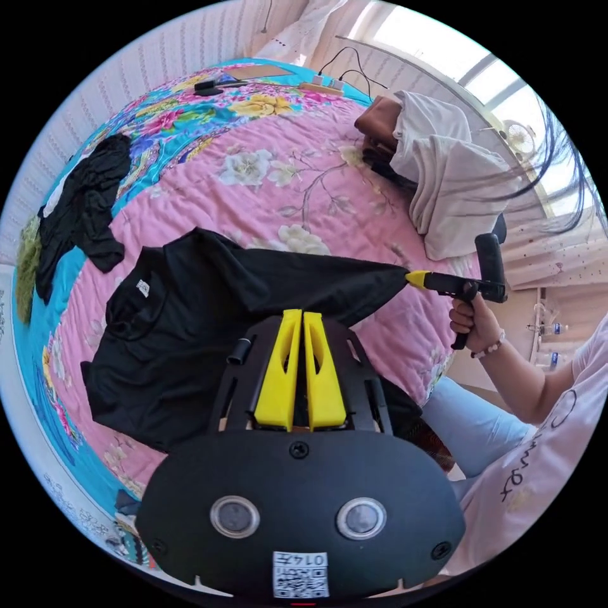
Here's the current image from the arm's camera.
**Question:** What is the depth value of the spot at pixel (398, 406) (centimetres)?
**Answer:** I'd estimate 36.3 centimetres.

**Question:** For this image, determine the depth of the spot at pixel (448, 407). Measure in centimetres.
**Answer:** 43.9 centimetres or so.

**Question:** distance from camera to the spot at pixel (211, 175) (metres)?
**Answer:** 0.316 metres, roughly.

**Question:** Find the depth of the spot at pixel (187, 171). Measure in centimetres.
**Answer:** Approximately 31.6 centimetres.

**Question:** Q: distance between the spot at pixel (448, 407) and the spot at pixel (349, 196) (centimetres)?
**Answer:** roughly 73.8 centimetres

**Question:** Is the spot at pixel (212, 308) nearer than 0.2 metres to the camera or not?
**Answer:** No.

